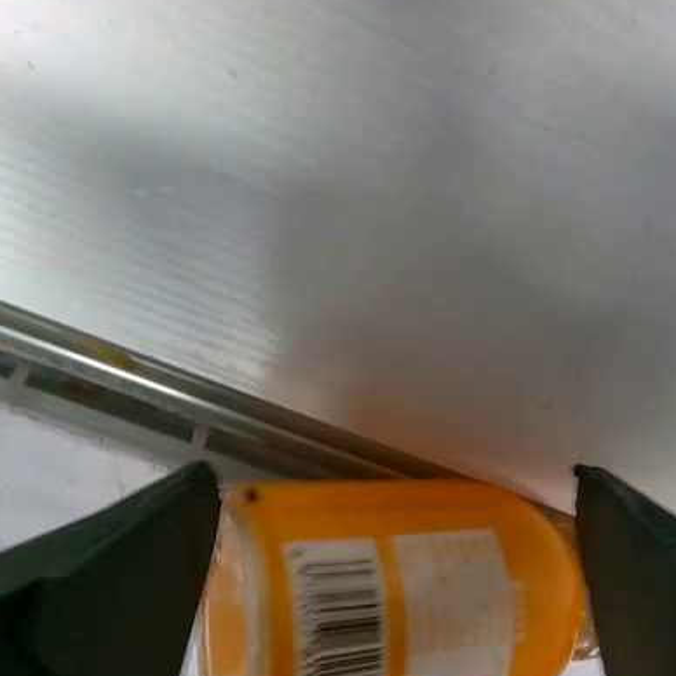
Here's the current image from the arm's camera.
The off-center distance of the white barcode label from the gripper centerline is 1.0 cm left.
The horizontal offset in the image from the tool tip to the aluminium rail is 8.7 cm left.
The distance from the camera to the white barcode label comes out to 13.6 cm.
